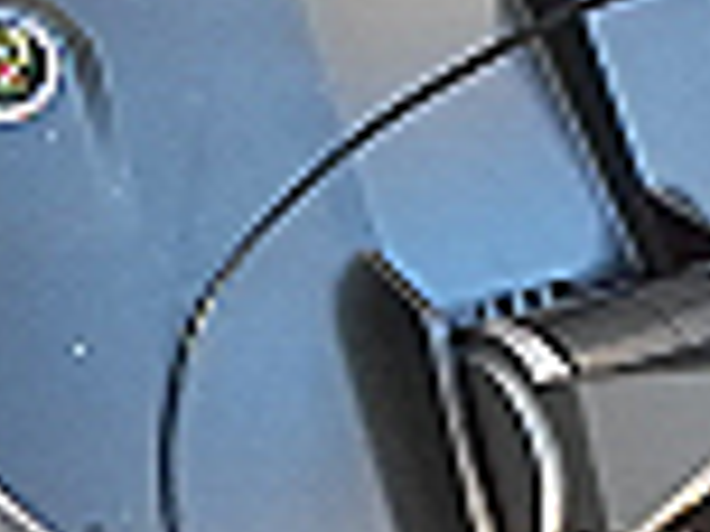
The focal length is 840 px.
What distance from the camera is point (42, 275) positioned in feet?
1.34

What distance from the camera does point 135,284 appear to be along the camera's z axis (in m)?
0.42

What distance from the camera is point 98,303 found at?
414 mm

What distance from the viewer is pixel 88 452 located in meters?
0.40

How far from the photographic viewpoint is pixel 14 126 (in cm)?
41.8

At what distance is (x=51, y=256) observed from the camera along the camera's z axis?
41.3 centimetres

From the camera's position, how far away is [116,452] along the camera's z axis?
1.313ft

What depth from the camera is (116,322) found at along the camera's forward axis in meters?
0.41
